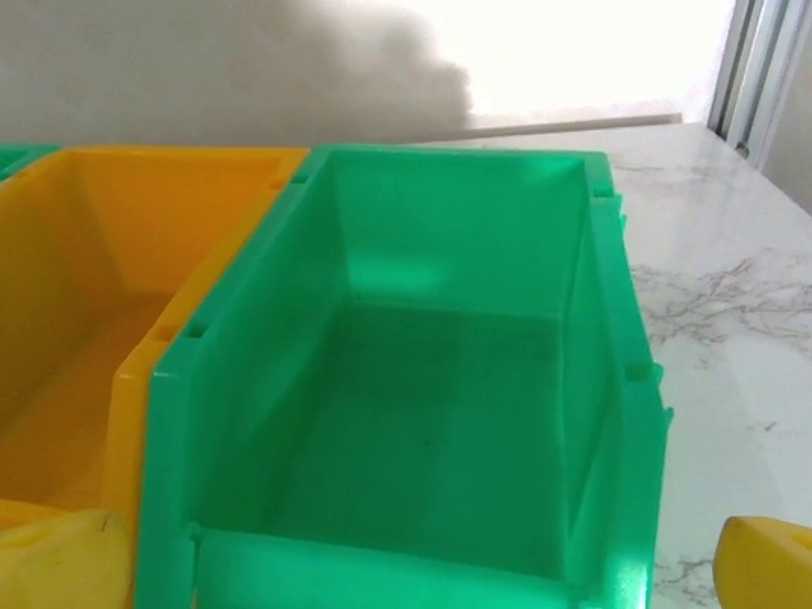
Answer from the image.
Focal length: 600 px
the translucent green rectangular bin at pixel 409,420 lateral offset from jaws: 0.2 inches to the left.
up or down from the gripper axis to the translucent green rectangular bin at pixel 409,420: Down.
